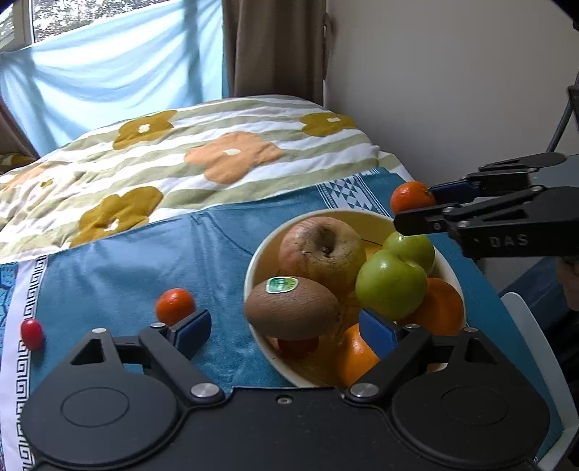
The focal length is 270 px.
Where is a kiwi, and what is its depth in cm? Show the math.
Pixel: (291, 308)
Endpoints: (244, 305), (338, 313)
Apparent span = sqrt((338 - 244)^2 + (313 - 305)^2) = 94 px
Real span: about 6.3 cm
Depth = focal length * real span / apparent span = 270 * 6.3 / 94 = 18.1 cm
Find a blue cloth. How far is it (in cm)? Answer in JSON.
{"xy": [109, 268], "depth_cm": 26.1}
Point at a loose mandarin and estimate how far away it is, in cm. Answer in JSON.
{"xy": [174, 306], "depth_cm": 20.8}
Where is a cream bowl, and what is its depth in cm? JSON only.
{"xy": [253, 261], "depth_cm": 23.3}
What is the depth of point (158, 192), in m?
0.648
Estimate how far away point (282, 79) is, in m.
1.231
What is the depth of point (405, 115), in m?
0.856
